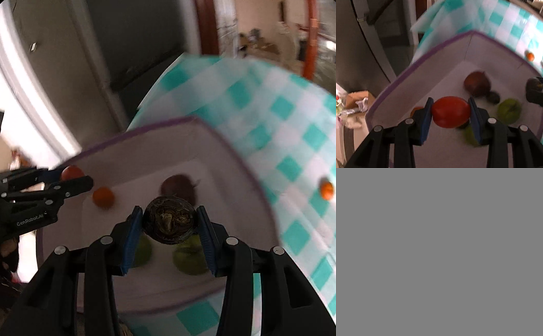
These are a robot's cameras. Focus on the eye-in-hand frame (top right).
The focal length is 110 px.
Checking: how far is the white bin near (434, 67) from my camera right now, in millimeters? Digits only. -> 226
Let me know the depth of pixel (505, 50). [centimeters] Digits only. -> 22
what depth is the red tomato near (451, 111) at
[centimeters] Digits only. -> 10
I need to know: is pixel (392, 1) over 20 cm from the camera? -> yes
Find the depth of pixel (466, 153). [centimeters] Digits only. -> 21
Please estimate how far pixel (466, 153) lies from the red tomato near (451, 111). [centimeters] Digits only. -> 18
